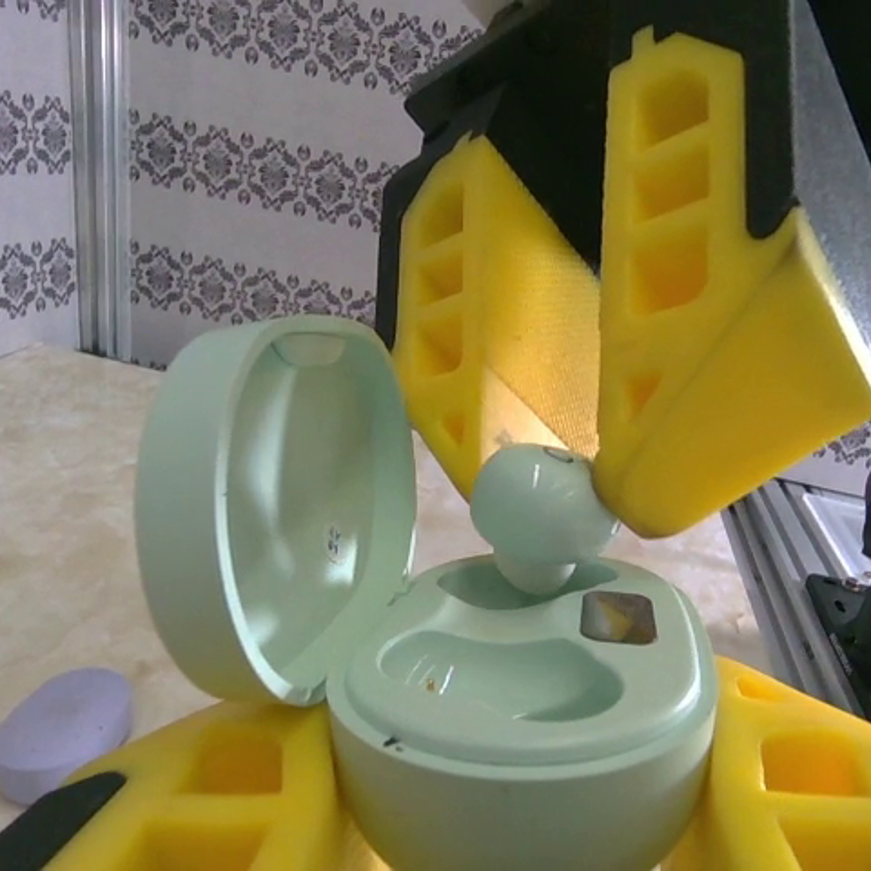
in this photo, which way does the mint earbud @ (534, 510) have to slide to end up at the lid @ (285, 492): right or left?
A: left
B: right
A
Looking at this image, is the mint earbud @ (534, 510) narrow enough for a gripper whose fingers open to 3 cm?
A: No
B: Yes
B
